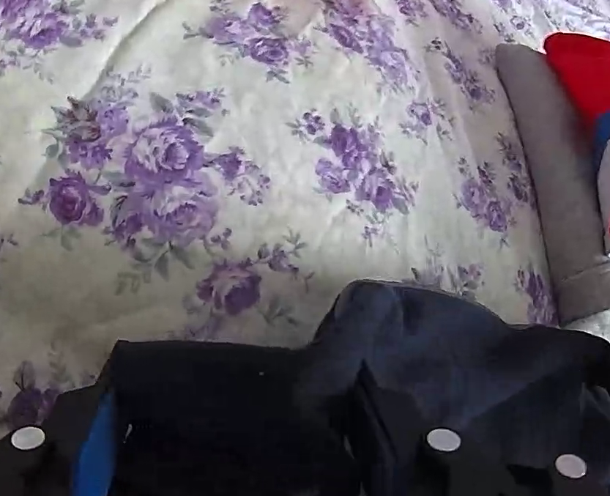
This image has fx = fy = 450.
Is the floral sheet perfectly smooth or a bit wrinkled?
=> It is spread out but a bit wrinkled.
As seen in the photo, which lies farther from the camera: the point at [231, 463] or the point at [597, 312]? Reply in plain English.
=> Seen from the camera, of the point at [231, 463] and the point at [597, 312] the further one is the point at [597, 312].
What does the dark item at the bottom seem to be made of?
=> It seems to be made of fabric.
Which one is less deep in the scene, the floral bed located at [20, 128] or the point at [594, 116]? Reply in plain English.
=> In the comparison between the floral bed located at [20, 128] and the point at [594, 116], the closer to the camera is the floral bed located at [20, 128].
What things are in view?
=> A floral-patterned sheet, a dark piece of cloth, grey and red fabric items at the right, and black gripper parts with pale round dots.
